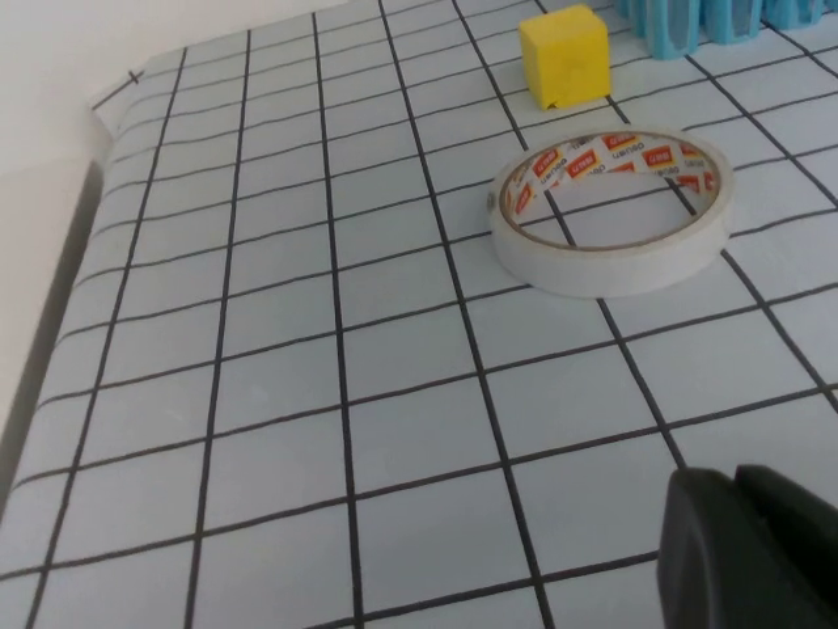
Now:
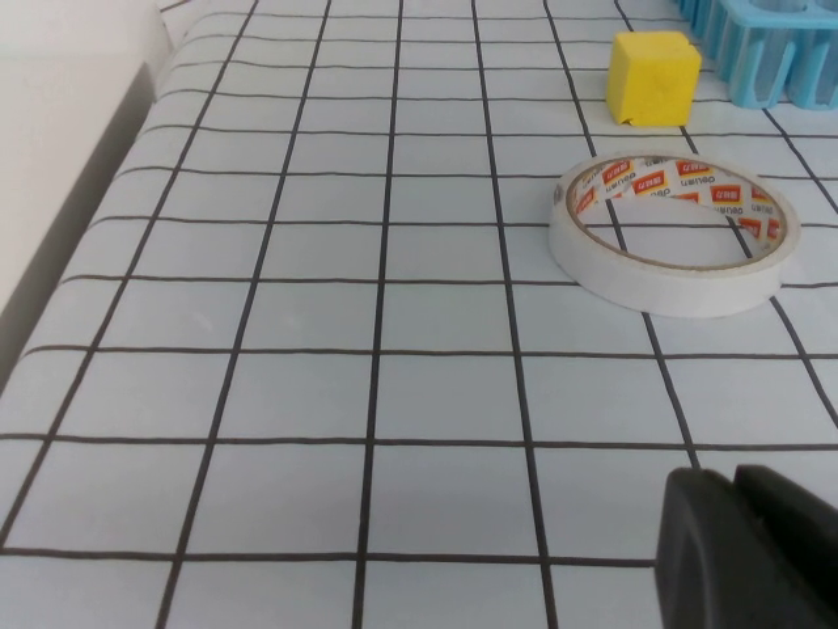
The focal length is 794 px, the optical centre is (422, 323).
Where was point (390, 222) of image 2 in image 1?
[339, 268]
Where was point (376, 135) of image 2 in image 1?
[312, 183]
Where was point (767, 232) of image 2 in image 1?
[705, 185]
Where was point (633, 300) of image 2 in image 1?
[585, 290]
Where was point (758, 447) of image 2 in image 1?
[730, 411]
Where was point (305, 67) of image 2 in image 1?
[235, 131]
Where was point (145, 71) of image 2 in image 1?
[96, 169]
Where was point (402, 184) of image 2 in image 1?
[345, 226]
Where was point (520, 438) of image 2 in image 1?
[496, 459]
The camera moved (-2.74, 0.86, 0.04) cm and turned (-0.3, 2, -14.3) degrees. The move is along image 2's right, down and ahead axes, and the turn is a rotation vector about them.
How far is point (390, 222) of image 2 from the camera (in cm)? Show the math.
Same point in image 1: (339, 268)
Lens distortion: small
With the camera's turn undone = (339, 268) rotated by (0.3, -2, 14.3) degrees = (328, 241)
Parallax in x = 328 − 390 = -62 px
Pixels from centre = 328 − 422 = -94 px
Depth = (focal length × move right − pixels from centre × move ahead) ÷ parallax = (794 × (-2.74) − (-94) × 0.04) ÷ (-62) = (-2175.56 − (-3.76)) ÷ (-62) = -2171.8 ÷ (-62) = 35.0 cm
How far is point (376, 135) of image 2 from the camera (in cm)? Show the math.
Same point in image 1: (312, 183)
Lens distortion: small
With the camera's turn undone = (312, 183) rotated by (0.3, -2, 14.3) degrees = (323, 152)
Parallax in x = 323 − 376 = -53 px
Pixels from centre = 323 − 422 = -99 px
Depth = (focal length × move right − pixels from centre × move ahead) ÷ parallax = (794 × (-2.74) − (-99) × 0.04) ÷ (-53) = (-2175.56 − (-3.96)) ÷ (-53) = -2171.6 ÷ (-53) = 41.0 cm
